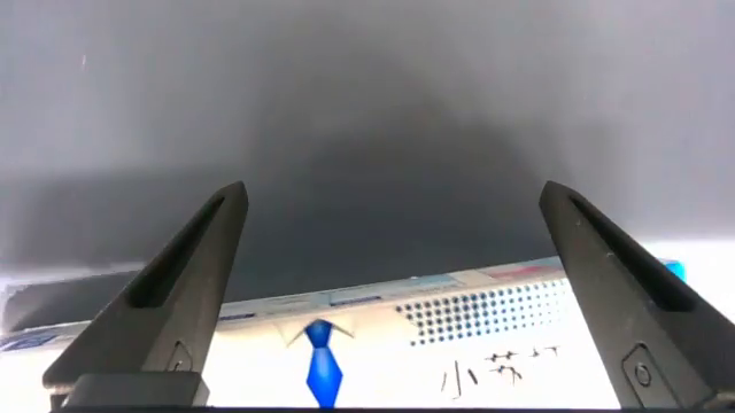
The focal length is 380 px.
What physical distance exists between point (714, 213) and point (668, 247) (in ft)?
0.087

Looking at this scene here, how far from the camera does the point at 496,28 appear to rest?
15.7 centimetres

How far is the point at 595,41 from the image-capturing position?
16.1 cm

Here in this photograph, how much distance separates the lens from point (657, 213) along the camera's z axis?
0.581ft

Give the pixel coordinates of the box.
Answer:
(461, 333)

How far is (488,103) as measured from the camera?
6.49 inches

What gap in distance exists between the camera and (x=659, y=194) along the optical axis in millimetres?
176

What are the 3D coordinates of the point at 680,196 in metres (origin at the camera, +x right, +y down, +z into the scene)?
(0.144, -0.009, 0.177)

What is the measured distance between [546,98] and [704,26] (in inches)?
2.98

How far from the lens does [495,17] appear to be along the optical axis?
0.156m

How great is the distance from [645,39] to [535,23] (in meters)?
0.050

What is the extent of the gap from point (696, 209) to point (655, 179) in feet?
0.082

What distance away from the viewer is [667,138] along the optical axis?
17.3 centimetres

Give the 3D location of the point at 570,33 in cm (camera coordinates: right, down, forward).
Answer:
(8.4, -7.7, 16.0)

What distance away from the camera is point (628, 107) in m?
0.168
